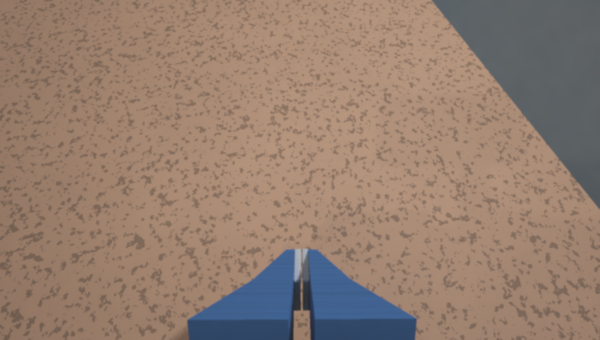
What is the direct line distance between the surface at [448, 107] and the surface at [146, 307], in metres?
0.197 m

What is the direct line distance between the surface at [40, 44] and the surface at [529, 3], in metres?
0.634 m

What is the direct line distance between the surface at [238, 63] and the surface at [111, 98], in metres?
0.082 m

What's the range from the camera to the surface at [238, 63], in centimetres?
20.7 cm

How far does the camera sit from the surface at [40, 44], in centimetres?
21.2 cm

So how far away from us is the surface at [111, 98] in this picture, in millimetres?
192 mm

